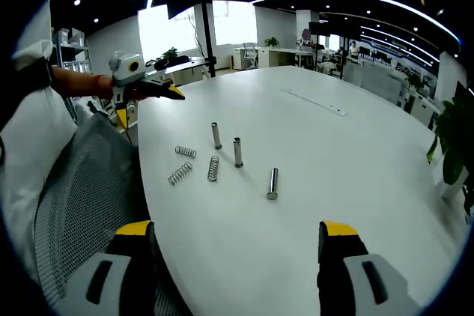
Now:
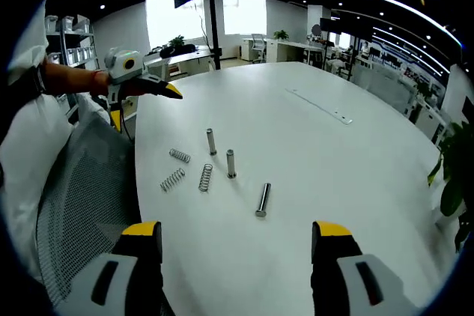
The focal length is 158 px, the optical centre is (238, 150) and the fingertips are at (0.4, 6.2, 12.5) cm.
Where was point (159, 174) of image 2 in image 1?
[166, 169]
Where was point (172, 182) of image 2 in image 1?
[180, 175]
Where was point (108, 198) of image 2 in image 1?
[112, 196]
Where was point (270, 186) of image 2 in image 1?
[277, 171]
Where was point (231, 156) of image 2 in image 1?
[238, 145]
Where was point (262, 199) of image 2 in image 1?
[271, 183]
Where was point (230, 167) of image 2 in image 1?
[237, 156]
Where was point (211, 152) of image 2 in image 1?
[216, 146]
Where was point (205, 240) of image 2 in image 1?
[217, 227]
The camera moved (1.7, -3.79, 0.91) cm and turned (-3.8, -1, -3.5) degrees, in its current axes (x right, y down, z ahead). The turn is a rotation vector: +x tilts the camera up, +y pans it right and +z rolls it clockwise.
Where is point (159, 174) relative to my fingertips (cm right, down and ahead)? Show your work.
Match in image 1: (166, 169)
Lens distortion: small
With the camera's turn undone = (166, 169) rotated by (3.8, 1, 3.5) degrees = (169, 154)
Parallax in y = 154 − 174 = -20 px
Pixels from centre = 154 − 150 = 4 px
Depth = (focal length × move down − pixels from centre × move ahead) ÷ parallax = (158 × (-3.79) − 4 × 0.91) ÷ (-20) = (-598.82 − 3.64) ÷ (-20) = -602.46 ÷ (-20) = 30.1 cm
Right of the camera ≈ -16.4 cm
Down from the camera ≈ 4.9 cm
From the fingertips = (right, down, depth) − fingertips = (-16.4, 4.9, 30.1) − (0.4, 6.2, 12.5) = (-16.8, -1.3, 17.6) cm
Is that point where the fingertips would close? no
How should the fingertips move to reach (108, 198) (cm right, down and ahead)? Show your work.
Match in image 1: (112, 196)
Lens distortion: too large to triangulate
Depth by eye ≈ 20.6 cm
Right of the camera ≈ -23.4 cm
Down from the camera ≈ 8.7 cm
From the fingertips = (right, down, depth) − fingertips = (-23.4, 8.7, 20.6) − (0.4, 6.2, 12.5) = (-23.8, 2.5, 8.1) cm
Is that point where the fingertips would close? no
